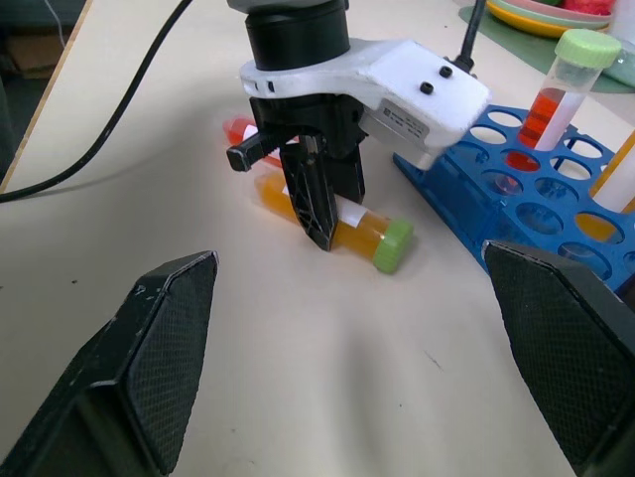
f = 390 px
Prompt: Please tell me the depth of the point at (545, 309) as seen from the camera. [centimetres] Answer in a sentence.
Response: The image puts the point at (545, 309) at a depth of 7.5 cm.

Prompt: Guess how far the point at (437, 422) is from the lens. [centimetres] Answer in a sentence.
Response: In camera coordinates, the point at (437, 422) has a depth of 17.9 cm.

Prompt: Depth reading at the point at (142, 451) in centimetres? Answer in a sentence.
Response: The camera is separated from the point at (142, 451) by 6.2 cm.

